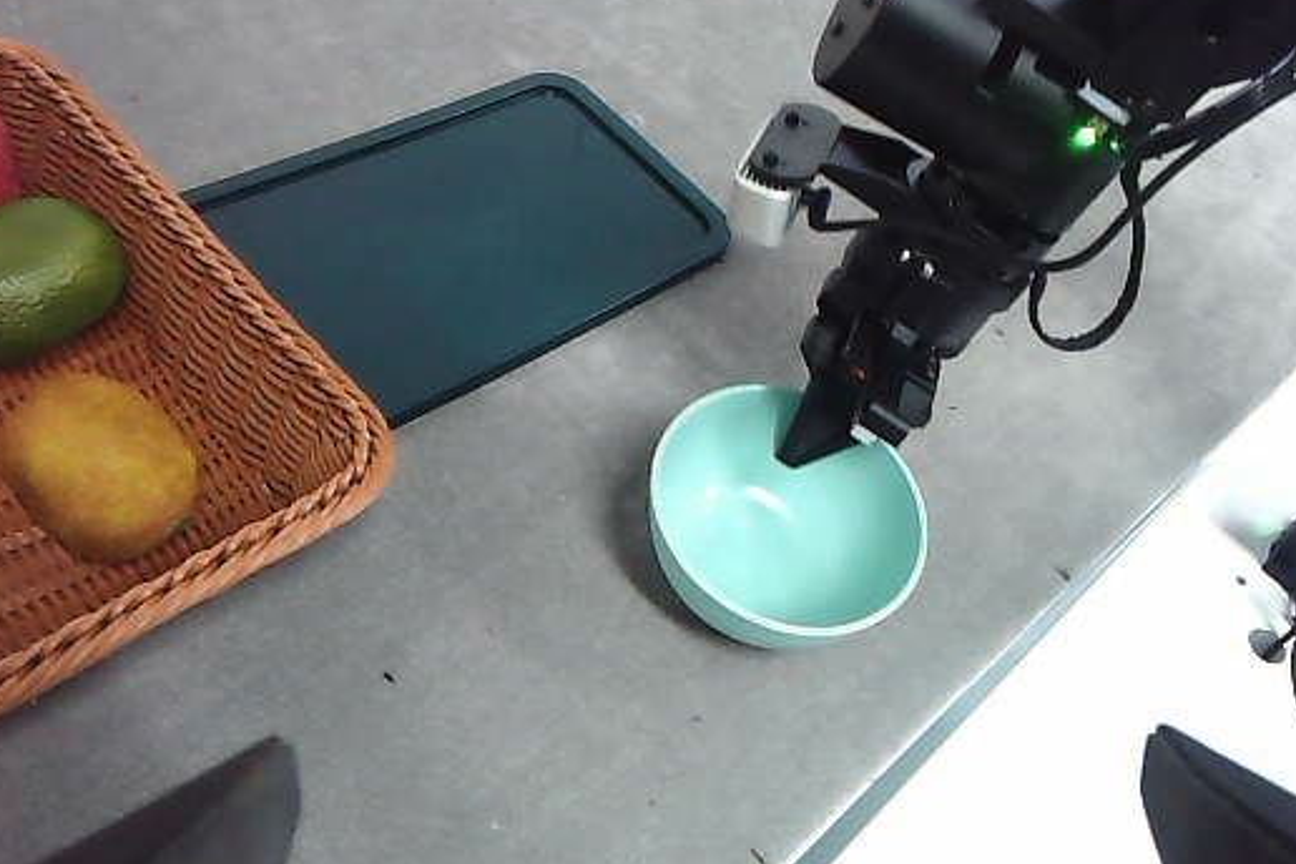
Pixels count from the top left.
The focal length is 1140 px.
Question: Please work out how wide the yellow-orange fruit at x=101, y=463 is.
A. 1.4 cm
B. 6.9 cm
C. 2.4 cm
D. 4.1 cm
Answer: B. 6.9 cm

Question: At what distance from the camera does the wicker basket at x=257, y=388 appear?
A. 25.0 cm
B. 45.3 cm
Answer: B. 45.3 cm

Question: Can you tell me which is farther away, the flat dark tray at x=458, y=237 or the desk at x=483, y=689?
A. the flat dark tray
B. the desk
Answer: A. the flat dark tray

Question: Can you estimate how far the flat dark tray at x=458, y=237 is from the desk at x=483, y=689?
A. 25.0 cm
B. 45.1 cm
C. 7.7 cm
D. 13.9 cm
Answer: A. 25.0 cm

